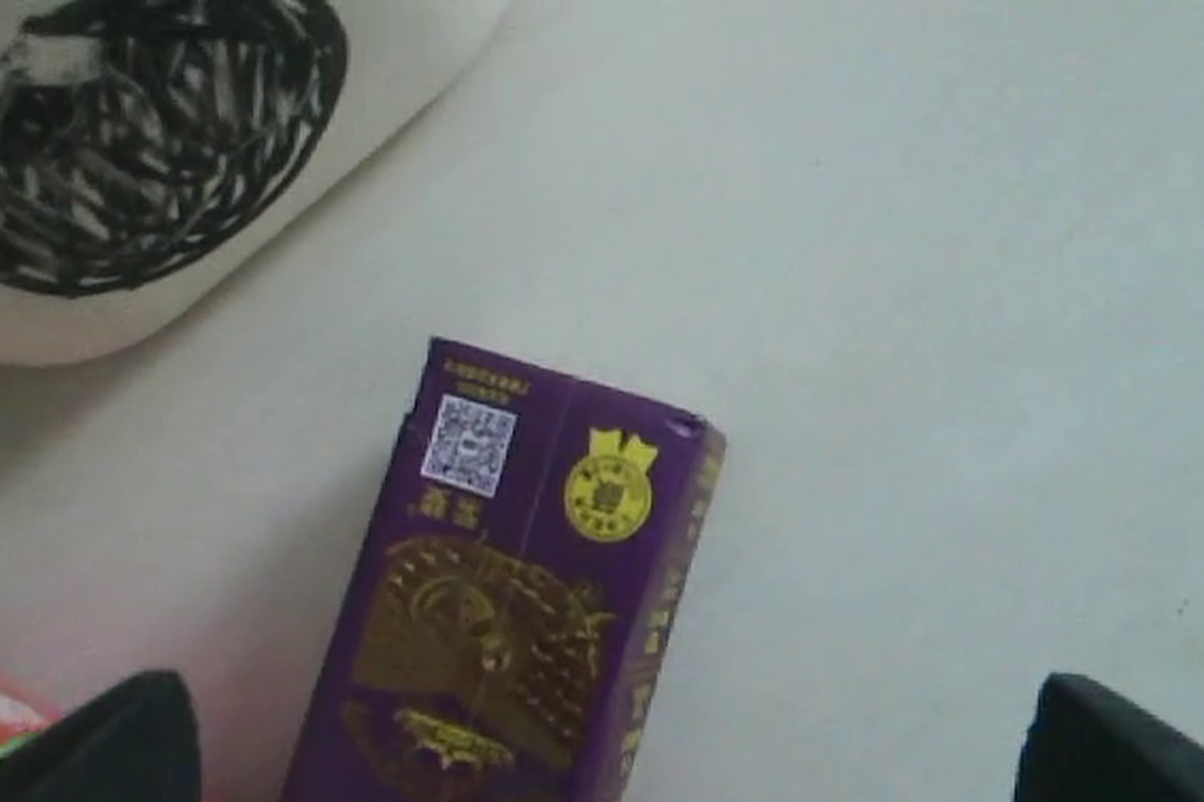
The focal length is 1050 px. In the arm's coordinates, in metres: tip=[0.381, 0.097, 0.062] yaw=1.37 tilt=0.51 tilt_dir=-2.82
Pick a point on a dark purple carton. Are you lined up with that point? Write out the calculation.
Dark purple carton: pixel (505, 647)
Going straight down, the gripper lands at: (711, 674)
Offset right in the image: about -0.026 m
Offset up in the image: about 0.007 m
Image right, in the arm's axes = (cos(yaw), sin(yaw)) = (cos(1.37), sin(1.37)) = (0.199, 0.980)
Image up, in the arm's axes = (-sin(yaw), cos(yaw)) = (-0.980, 0.199)
Move = offset right * image right + offset up * image up = -0.026 * (0.199, 0.980) + 0.007 * (-0.980, 0.199) = (-0.012, -0.024) m
Goal = tip + move = (0.381, 0.097) + (-0.012, -0.024) = (0.369, 0.073) m
Distance to move = sqrt((-0.012)^2 + (-0.024)^2) = 0.027 m
Lined up (within 0.02 m)? 0.027 >= 0.02, so no
